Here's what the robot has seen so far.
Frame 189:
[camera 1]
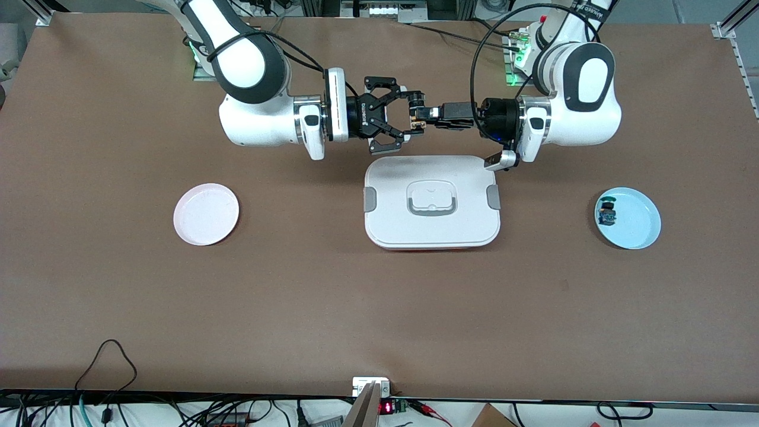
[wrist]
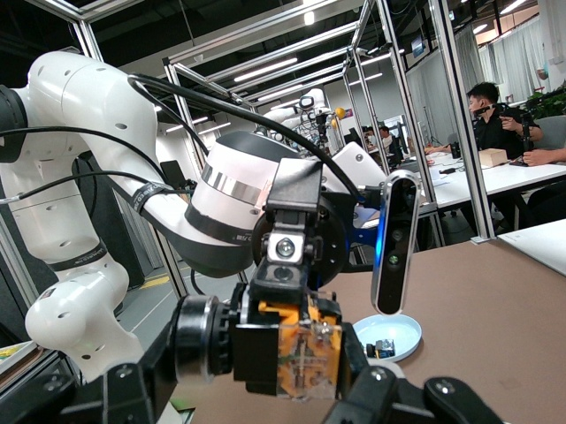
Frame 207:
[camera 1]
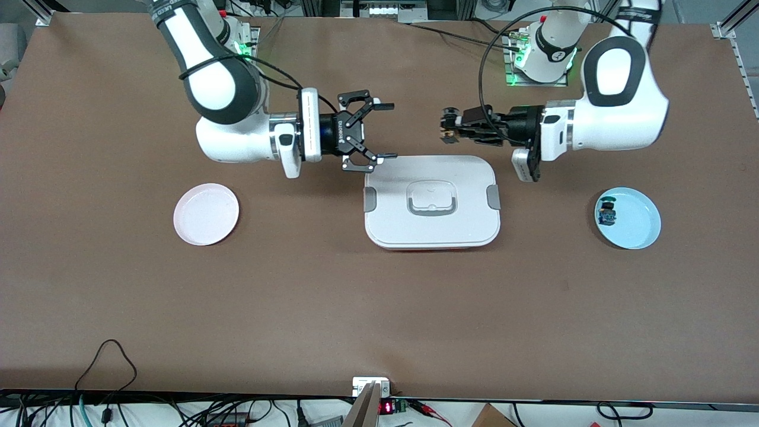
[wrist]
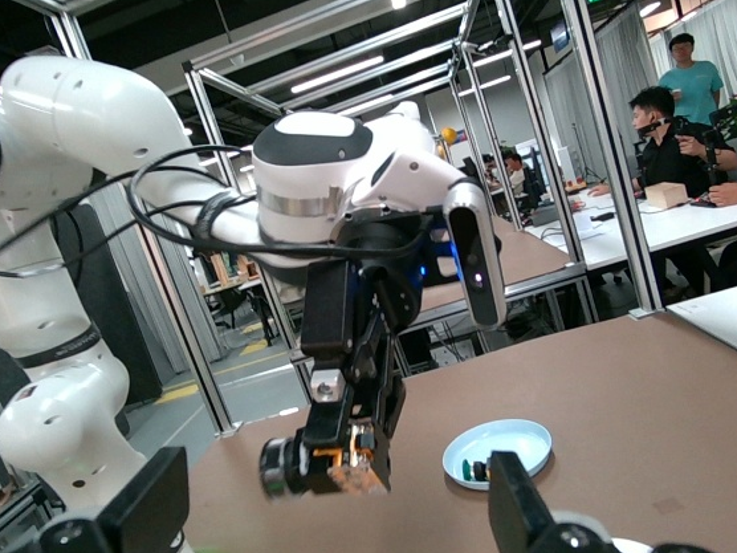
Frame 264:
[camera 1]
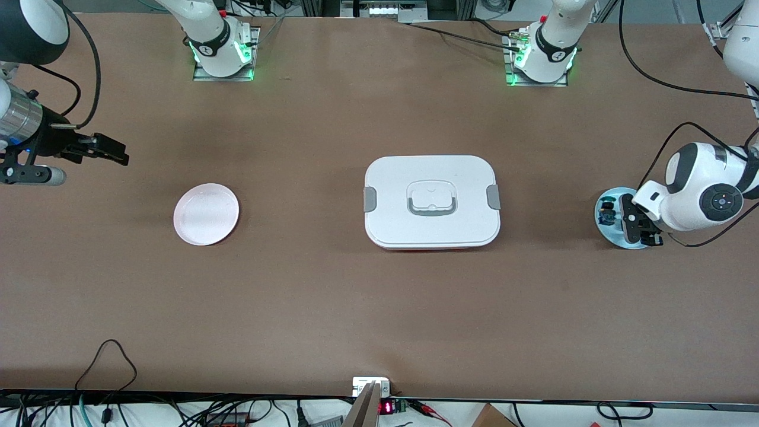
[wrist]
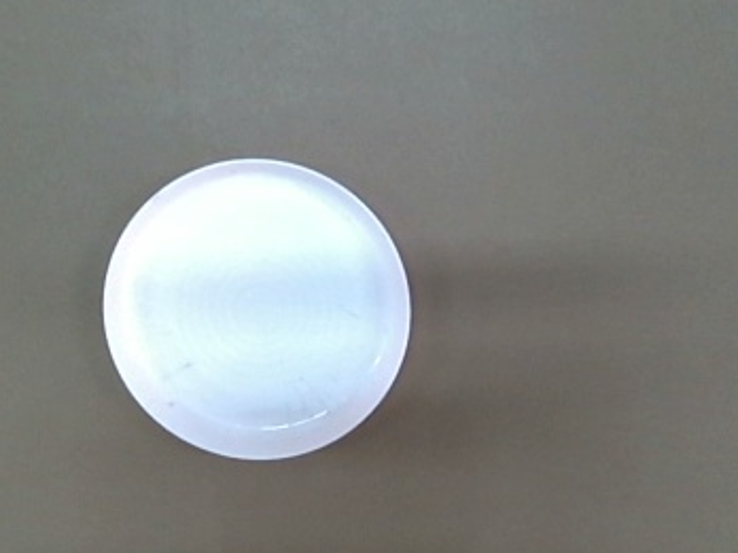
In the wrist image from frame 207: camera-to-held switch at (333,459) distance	39 cm
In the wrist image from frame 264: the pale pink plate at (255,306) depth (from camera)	51 cm
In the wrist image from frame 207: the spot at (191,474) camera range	122 cm
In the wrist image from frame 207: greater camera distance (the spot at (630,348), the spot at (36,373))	The spot at (630,348)
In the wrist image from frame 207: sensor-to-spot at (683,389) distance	88 cm
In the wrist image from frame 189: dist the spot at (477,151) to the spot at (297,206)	121 cm
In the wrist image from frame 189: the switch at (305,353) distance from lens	13 cm
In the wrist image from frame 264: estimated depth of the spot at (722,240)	51 cm
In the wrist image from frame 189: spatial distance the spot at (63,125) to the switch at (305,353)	47 cm
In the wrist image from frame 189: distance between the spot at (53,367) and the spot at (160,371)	171 cm
